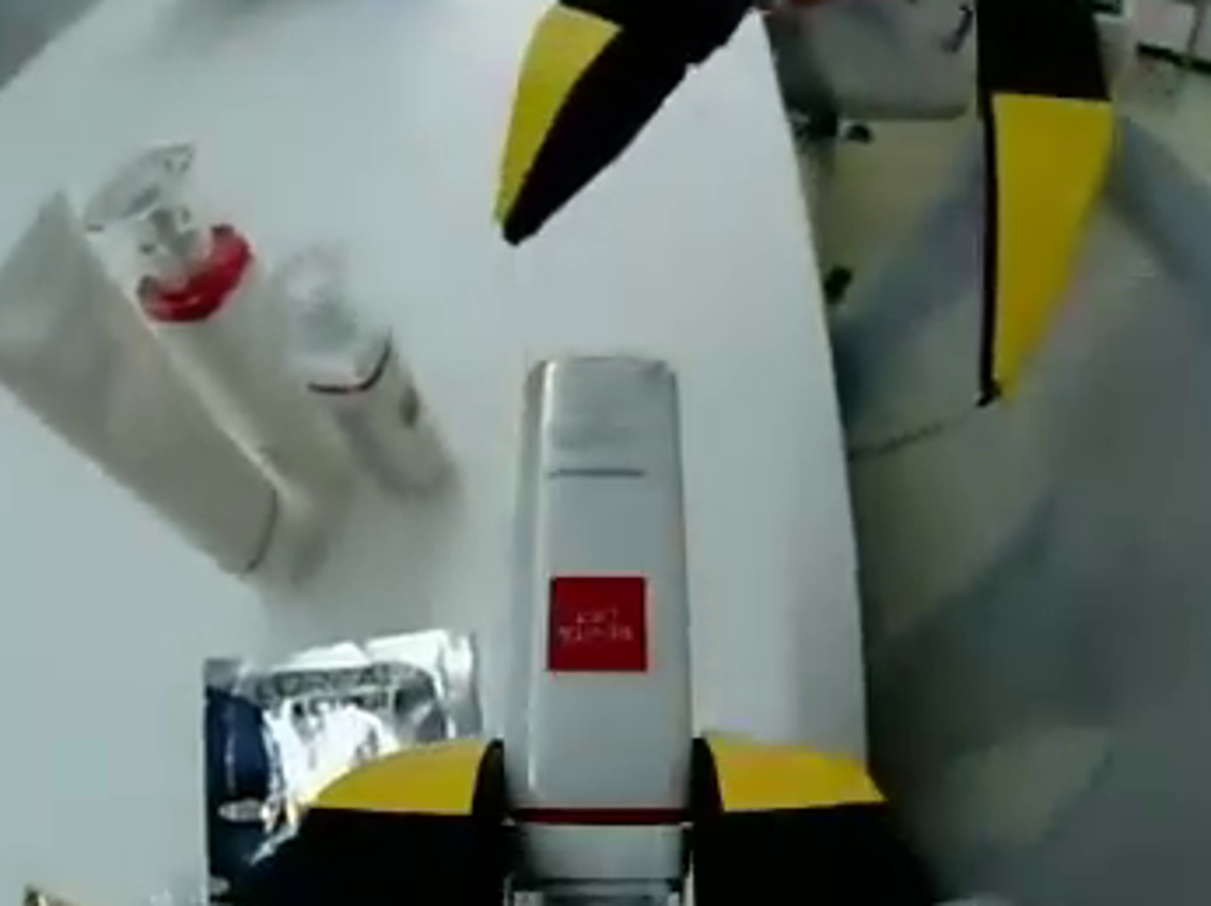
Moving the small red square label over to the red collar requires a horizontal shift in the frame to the left.
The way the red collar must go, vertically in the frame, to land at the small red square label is down.
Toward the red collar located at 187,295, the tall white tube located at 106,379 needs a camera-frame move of 0.4 inches right, 1.2 inches up and 1.3 inches forward.
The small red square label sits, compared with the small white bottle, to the right in the photo.
